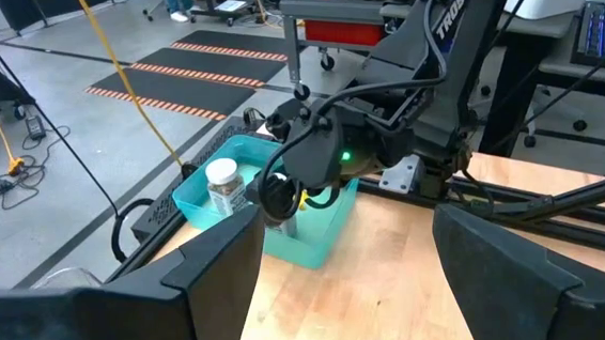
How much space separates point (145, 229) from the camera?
37.49 inches

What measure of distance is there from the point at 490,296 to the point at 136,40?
456.3 centimetres

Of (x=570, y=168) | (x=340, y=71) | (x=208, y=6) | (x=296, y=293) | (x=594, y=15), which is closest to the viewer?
(x=296, y=293)

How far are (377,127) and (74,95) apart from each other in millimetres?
3366

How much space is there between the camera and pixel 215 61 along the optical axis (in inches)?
129.31

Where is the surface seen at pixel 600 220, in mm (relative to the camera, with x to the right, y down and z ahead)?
(445, 76, 497)

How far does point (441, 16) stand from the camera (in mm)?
333

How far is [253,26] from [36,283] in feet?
10.92

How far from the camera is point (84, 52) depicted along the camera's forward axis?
372.0cm

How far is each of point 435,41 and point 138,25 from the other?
4.89 meters

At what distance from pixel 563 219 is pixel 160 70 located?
334.9 cm

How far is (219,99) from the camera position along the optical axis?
106.01 inches

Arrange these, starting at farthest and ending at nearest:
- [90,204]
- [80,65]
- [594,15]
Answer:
1. [80,65]
2. [90,204]
3. [594,15]

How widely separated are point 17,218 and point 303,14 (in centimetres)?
195.8

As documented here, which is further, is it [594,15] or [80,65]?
[80,65]

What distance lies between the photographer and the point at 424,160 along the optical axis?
0.53 metres

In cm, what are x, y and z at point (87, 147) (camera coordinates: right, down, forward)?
(-143.3, -15.4, 234.2)

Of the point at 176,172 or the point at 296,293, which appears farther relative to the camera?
the point at 176,172

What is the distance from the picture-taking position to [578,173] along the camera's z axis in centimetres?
59.3

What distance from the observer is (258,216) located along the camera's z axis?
0.327ft

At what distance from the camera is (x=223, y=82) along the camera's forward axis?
9.591 feet

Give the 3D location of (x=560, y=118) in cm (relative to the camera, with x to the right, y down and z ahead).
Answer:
(159.5, -32.0, 205.8)

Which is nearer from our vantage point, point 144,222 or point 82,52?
point 144,222
